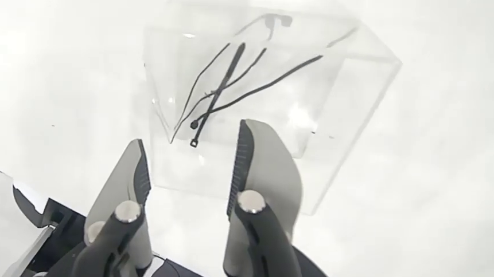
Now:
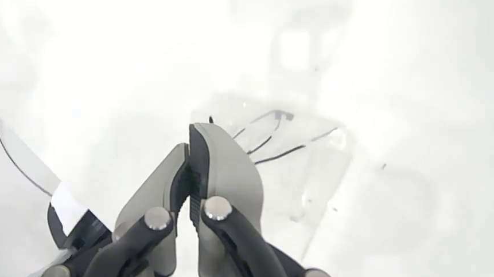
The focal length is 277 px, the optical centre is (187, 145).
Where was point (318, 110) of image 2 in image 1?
[327, 1]
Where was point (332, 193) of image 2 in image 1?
[345, 114]
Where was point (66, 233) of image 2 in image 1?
[40, 211]
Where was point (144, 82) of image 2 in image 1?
[69, 9]
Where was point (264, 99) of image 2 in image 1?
[249, 0]
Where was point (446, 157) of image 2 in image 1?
[492, 42]
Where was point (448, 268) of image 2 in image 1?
[475, 175]
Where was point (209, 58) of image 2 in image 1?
out of view
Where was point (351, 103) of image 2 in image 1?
out of view
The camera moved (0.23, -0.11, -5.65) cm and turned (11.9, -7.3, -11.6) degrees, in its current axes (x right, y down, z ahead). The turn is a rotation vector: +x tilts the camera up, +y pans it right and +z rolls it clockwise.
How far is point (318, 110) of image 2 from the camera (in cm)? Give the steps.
Same point in image 1: (327, 1)
Lens distortion: small
Without the rotation = (327, 1) rotated by (-11.9, 7.3, 11.6) degrees = (383, 93)
Shift in x = 383 - 318 = 65 px
Pixels from centre = 383 - 187 = 196 px
Depth = (focal length * move right - pixels from centre * move ahead) / shift = (277 * 0.23 - 196 * (-5.65)) / 65 = (63.71 - (-1107.4)) / 65 = 1171.11 / 65 = 18.0 cm
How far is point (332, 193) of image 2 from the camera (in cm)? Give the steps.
Same point in image 1: (345, 114)
Lens distortion: small
Without the rotation = (345, 114) rotated by (-11.9, 7.3, 11.6) degrees = (395, 211)
Shift in x = 395 - 332 = 63 px
Pixels from centre = 395 - 187 = 208 px
Depth = (focal length * move right - pixels from centre * move ahead) / shift = (277 * 0.23 - 208 * (-5.65)) / 63 = (63.71 - (-1175.2)) / 63 = 1238.91 / 63 = 19.7 cm
